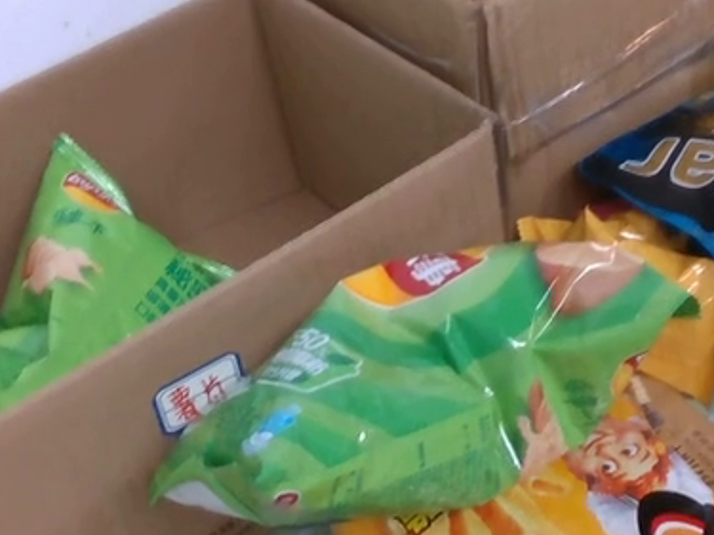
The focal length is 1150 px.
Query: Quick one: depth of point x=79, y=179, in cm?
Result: The depth is 58.7 cm.
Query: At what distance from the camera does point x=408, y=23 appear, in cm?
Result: Approximately 53.8 cm.
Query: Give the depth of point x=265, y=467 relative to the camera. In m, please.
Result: I'd estimate 0.335 m.
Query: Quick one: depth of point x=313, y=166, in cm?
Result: 68.2 cm or so.
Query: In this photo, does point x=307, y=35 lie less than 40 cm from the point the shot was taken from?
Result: No.
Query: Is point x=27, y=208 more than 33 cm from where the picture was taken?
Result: Yes.
